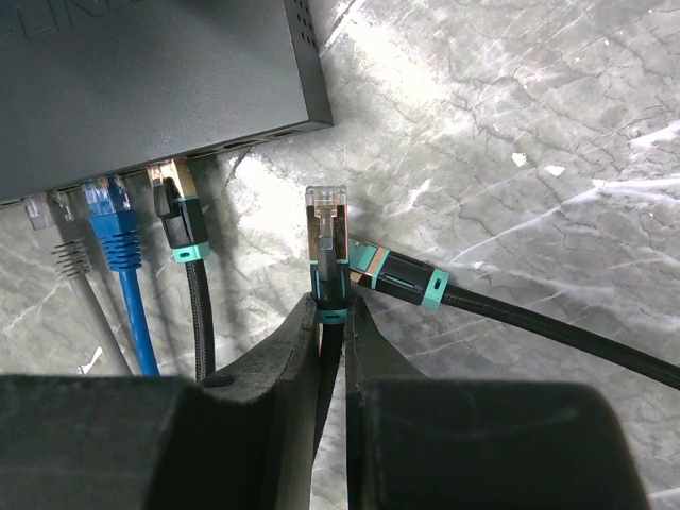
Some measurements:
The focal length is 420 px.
Give me the range from the camera to the point at (447, 304). Round it.
Answer: ~14 cm.
Which one is less deep in the scene, the point at (497, 441) or the point at (145, 333)?
Answer: The point at (497, 441).
Between the point at (606, 45) and the point at (259, 349), which is nearer the lens?
Answer: The point at (259, 349).
How much farther from the viewer is the point at (167, 301) than the point at (468, 126)? Round it.
Answer: ~4 cm.
What's the length of the vector from the point at (259, 349) to the point at (497, 441)? Round it.
Answer: ~7 cm.
Between the point at (167, 301) and the point at (606, 45), what's the distance? Round it.
Answer: ~17 cm.
